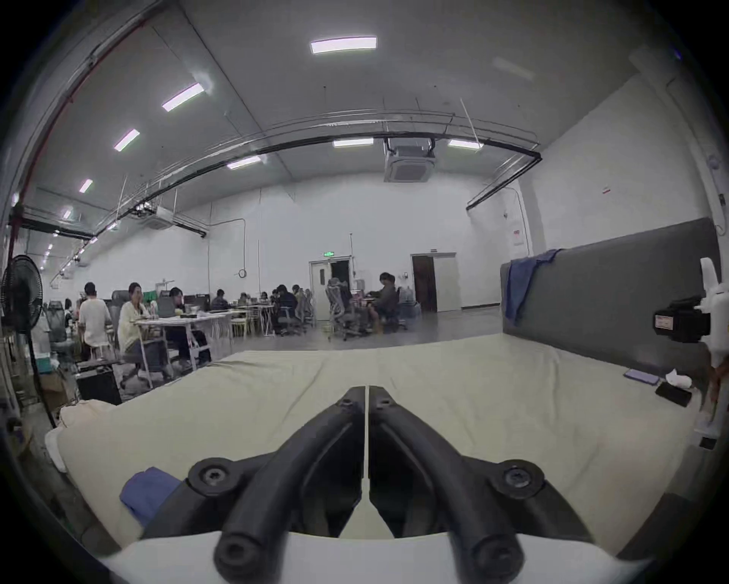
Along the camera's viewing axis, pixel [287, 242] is seven hundred thirty-five centimetres out.
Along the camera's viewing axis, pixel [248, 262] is seven hundred thirty-three centimetres out.
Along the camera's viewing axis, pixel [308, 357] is one hundred twenty-four centimetres out.
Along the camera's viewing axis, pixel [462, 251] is seven hundred thirty centimetres out.
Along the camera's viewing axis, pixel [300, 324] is four hundred ninety-five centimetres out.
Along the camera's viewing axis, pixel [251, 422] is fifty-three centimetres out.
